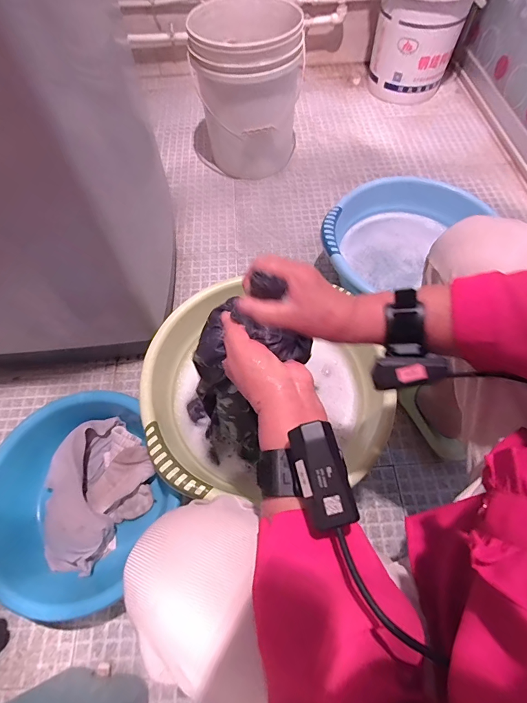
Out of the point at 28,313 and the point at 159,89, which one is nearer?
the point at 28,313

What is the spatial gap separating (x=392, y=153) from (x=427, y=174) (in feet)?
0.48

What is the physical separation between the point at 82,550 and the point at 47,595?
0.07 meters

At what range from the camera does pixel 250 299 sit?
358mm

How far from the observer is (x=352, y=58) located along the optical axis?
1.38 metres

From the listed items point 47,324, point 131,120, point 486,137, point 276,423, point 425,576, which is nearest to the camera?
point 276,423

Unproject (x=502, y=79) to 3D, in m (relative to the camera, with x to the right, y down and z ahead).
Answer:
(0.765, -0.875, 1.134)

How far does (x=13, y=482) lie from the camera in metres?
0.65

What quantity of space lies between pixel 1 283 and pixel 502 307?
2.314 ft

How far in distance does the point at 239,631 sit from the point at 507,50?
5.293ft

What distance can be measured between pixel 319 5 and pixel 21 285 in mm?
1386

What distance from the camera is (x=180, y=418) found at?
716mm

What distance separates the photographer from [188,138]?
48.42 inches

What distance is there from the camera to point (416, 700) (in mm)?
231

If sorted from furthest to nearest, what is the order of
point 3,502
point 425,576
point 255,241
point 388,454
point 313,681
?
point 255,241, point 388,454, point 3,502, point 425,576, point 313,681

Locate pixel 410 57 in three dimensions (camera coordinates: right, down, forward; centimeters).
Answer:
(47.9, -96.0, 114.8)

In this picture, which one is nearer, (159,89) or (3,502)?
(3,502)

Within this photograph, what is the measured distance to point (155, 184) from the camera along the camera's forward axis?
0.96 meters

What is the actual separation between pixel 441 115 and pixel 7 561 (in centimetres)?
169.5

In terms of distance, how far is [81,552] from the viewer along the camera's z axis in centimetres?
61.8

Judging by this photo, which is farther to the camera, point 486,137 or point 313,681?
point 486,137

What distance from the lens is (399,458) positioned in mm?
755

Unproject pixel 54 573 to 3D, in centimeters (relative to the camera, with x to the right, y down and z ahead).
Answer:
(-34.9, 36.8, 62.0)
